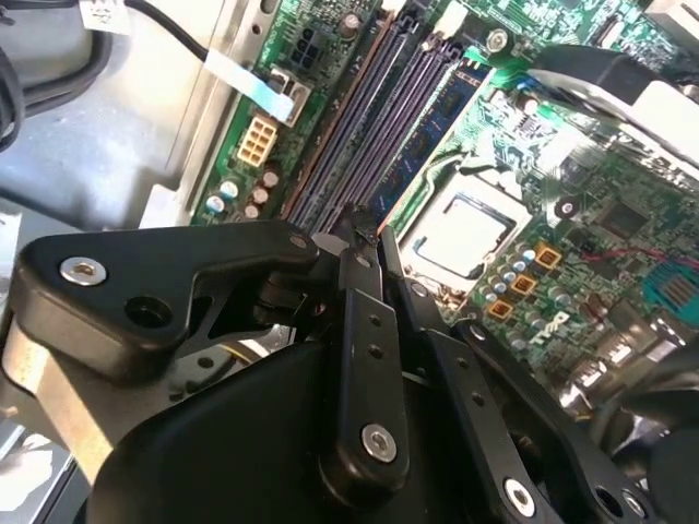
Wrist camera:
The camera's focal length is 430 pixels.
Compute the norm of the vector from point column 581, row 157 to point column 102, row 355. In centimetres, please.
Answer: 20.3 cm
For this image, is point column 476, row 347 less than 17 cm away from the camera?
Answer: Yes
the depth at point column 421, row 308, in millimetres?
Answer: Around 119 mm.
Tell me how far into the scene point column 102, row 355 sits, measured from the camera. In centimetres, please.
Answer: The depth is 6.4 cm.
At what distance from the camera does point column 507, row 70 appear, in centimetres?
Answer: 17.5 cm or so.
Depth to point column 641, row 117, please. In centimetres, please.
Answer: It's roughly 11.7 cm from the lens.
